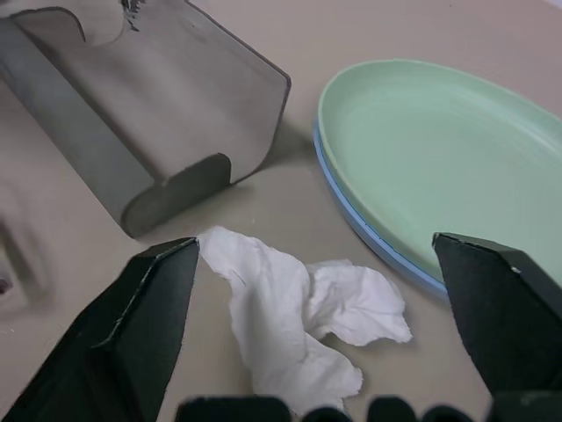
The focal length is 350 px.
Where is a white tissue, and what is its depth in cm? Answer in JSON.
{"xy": [287, 303], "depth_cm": 12.2}
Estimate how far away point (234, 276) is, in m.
0.14
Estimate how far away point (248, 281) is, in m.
0.14
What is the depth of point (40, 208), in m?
0.15
